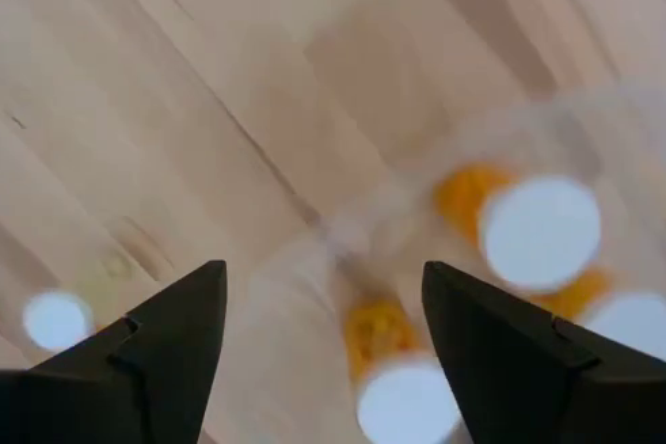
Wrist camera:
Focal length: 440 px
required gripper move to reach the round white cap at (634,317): right by 13cm, then down by 5cm, then forward by 6cm
